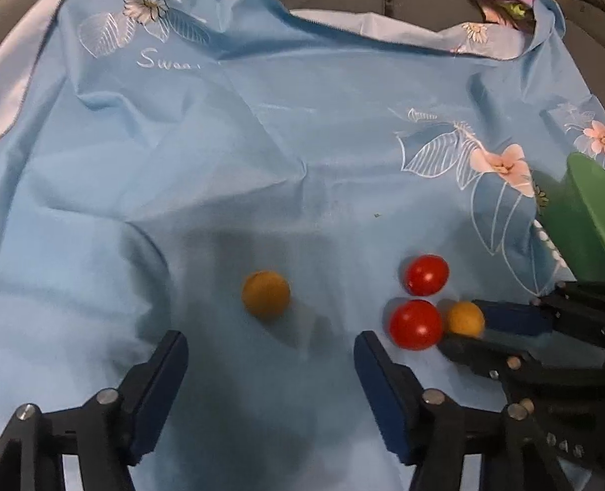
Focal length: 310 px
distance from camera to the blue floral cloth at (224, 172) (inches)	6.7
distance from camera to the tan fruit at (466, 318) (inches)	6.0
distance from camera to the point at (523, 372) (inches)	4.1
distance from camera to the point at (438, 294) (inches)	7.2
distance from camera to the point at (233, 47) (inches)	13.2
distance from camera to the point at (88, 315) (inches)	4.5
